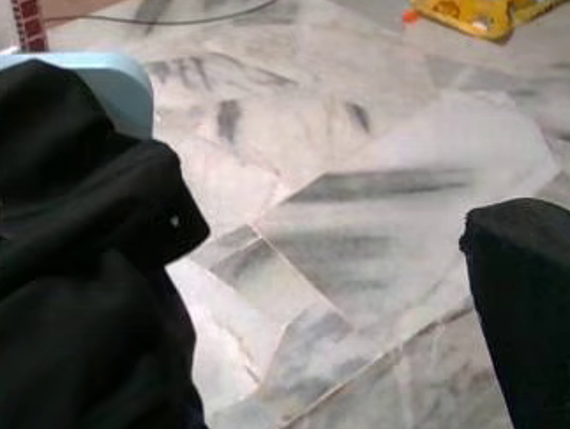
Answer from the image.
1. Report the depth value at the spot at pixel x=442, y=311.
~114.8 cm
2. Determine whether the spot at pixel x=249, y=180 is positioned at a distance of less than 69 cm from the camera.
Nope
3. Quick check: how far is the spot at pixel x=11, y=378 from the spot at pixel x=20, y=209?
~14.8 cm
4. How far off is the spot at pixel x=20, y=209 from whoever took this picture?
~38.7 cm
5. Which is closer: the spot at pixel x=304, y=225, the spot at pixel x=11, y=378?
The spot at pixel x=11, y=378
6. What's the camera depth reading for the spot at pixel x=332, y=135?
~148.1 cm
7. If I'm looking through this camera, how far away is the spot at pixel x=419, y=352?
~109.3 cm
8. Distance between the spot at pixel x=442, y=311 and the spot at pixel x=249, y=180 please
~43.3 cm
